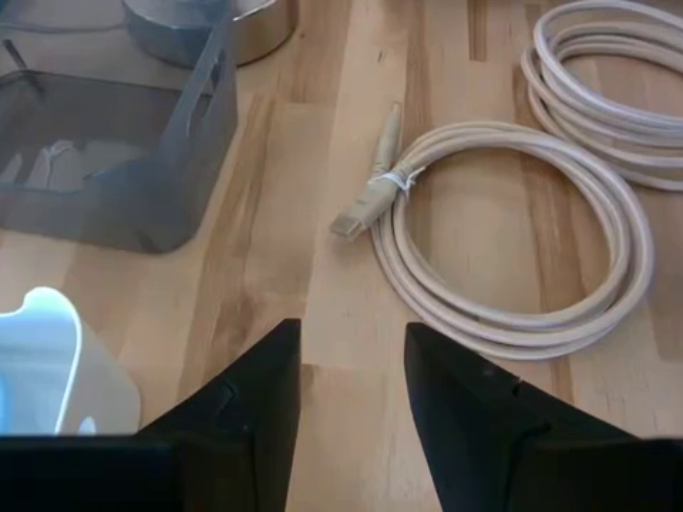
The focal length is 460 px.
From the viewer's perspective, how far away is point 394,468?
204mm

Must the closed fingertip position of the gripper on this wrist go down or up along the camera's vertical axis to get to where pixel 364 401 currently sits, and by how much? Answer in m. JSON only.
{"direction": "down", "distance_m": 0.048}

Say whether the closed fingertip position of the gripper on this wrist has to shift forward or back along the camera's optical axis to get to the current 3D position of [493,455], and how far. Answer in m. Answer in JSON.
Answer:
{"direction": "back", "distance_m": 0.044}

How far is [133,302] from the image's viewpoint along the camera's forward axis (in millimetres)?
234

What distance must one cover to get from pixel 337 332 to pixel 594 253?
0.15 meters

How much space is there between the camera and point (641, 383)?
8.95 inches

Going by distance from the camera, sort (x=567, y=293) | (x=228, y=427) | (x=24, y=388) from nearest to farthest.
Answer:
(x=228, y=427) → (x=24, y=388) → (x=567, y=293)

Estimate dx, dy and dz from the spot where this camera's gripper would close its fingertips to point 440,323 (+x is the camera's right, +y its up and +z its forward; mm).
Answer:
(45, -13, 120)

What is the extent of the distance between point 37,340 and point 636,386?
0.909 ft

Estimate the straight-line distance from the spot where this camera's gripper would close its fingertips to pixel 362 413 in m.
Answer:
0.12

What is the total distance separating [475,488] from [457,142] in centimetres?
23.1

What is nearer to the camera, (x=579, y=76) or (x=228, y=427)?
(x=228, y=427)

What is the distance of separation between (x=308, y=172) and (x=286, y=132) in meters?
0.04

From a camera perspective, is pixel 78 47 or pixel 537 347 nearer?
pixel 537 347

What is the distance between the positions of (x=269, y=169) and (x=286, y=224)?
4.0cm

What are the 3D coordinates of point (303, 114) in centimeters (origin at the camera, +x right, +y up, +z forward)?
(-2.5, 9.2, 30.1)

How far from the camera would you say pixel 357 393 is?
21.8 cm

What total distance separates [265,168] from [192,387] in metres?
0.13

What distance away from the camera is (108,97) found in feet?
0.99

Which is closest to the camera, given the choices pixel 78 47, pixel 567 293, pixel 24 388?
pixel 24 388

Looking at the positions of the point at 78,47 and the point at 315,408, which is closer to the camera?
the point at 315,408

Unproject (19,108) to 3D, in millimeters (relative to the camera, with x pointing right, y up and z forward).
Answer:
(-216, 99, 293)

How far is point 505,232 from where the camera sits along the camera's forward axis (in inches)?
10.40

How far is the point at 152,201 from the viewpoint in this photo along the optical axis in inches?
8.21

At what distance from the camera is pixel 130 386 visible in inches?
8.03

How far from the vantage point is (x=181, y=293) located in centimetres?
23.8

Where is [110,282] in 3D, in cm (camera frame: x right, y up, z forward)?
(-12.4, -1.4, 23.9)
